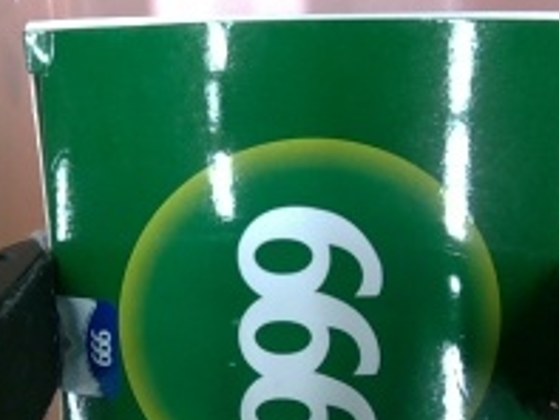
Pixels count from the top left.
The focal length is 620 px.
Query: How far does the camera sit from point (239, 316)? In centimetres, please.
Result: 8.5
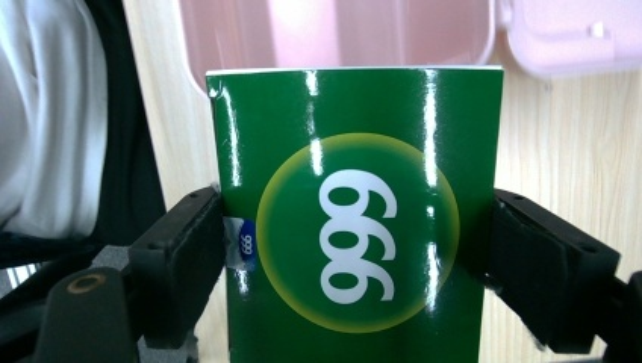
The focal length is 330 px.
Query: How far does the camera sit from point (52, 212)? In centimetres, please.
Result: 35.2
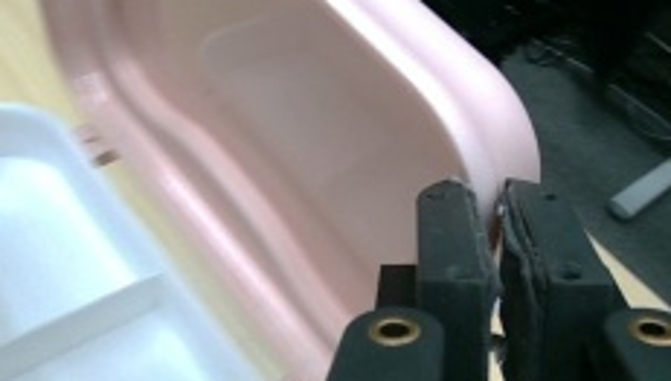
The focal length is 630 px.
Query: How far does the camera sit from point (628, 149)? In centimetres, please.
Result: 184.2
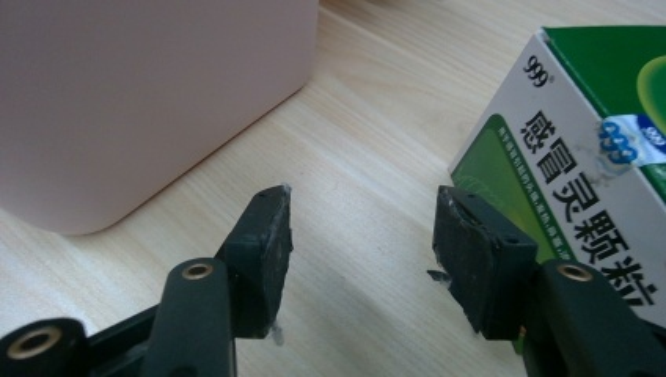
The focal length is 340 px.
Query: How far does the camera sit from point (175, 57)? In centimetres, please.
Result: 11.3
